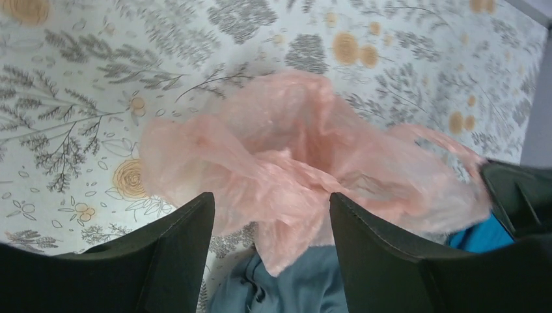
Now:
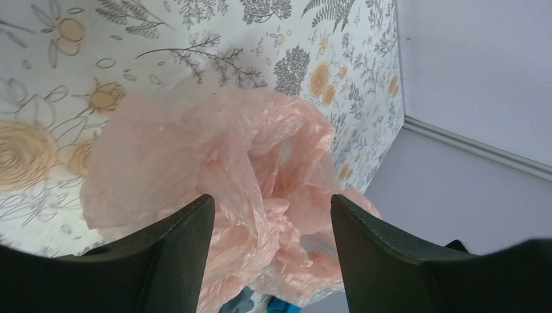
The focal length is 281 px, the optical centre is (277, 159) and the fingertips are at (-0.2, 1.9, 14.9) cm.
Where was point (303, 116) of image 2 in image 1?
[299, 82]
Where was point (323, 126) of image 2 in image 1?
[317, 82]
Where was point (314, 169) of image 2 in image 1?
[327, 119]
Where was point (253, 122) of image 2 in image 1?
[261, 106]
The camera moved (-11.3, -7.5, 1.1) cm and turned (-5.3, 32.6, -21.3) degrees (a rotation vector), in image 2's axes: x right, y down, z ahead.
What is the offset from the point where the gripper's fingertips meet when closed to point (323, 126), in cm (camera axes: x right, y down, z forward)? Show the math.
Match in image 1: (317, 82)
Lens distortion: small
With the camera's turn undone = (317, 82) rotated by (5.3, -32.6, 21.3) degrees = (186, 38)
Disparity in x = 186 − 323 = -137 px
Pixels from centre = 186 − 277 = -91 px
Depth = (focal length × move right − pixels from centre × move ahead) / disparity = (281 × (-11.3) − (-91) × 1.1) / (-137) = (-3175.3 − (-100.1)) / (-137) = -3075.2 / (-137) = 22.4 cm
Right of the camera = (x − centre x) × depth / focal length = (323 − 277) × 22.4 / 281 = 3.7 cm
Down from the camera = (y − centre y) × depth / focal length = (126 − 159) × 22.4 / 281 = -2.6 cm
Offset = (right, down, depth) − fingertips = (3.7, -2.6, 22.4) − (-0.2, 1.9, 14.9) = (3.9, -4.5, 7.5) cm
Is that point where the fingertips would close? no
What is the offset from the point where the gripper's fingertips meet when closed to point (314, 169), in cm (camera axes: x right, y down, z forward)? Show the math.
Match in image 1: (327, 119)
Lens distortion: small
With the camera's turn undone = (327, 119) rotated by (5.3, -32.6, 21.3) degrees = (182, 80)
Disparity in x = 182 − 314 = -132 px
Pixels from centre = 182 − 277 = -95 px
Depth = (focal length × move right − pixels from centre × move ahead) / disparity = (281 × (-11.3) − (-95) × 1.1) / (-132) = (-3175.3 − (-104.5)) / (-132) = -3070.8 / (-132) = 23.3 cm
Right of the camera = (x − centre x) × depth / focal length = (314 − 277) × 23.3 / 281 = 3.1 cm
Down from the camera = (y − centre y) × depth / focal length = (169 − 159) × 23.3 / 281 = 0.8 cm
Offset = (right, down, depth) − fingertips = (3.1, 0.8, 23.3) − (-0.2, 1.9, 14.9) = (3.3, -1.1, 8.4) cm
Is that point where the fingertips would close? no
